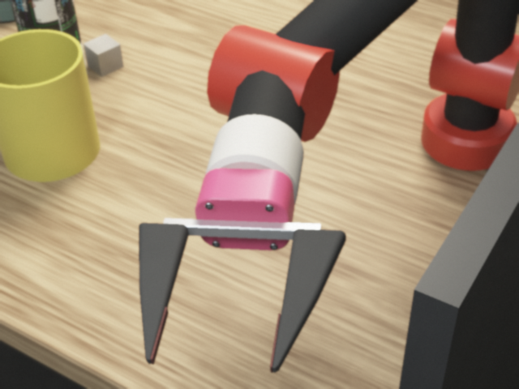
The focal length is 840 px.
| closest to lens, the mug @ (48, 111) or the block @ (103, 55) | The mug. |
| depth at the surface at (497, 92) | 0.706 m. |
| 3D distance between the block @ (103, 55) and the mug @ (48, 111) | 0.175 m. |
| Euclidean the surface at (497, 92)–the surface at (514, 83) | 0.021 m. |
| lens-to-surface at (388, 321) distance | 0.642 m. |
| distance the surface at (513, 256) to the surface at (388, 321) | 0.202 m. |
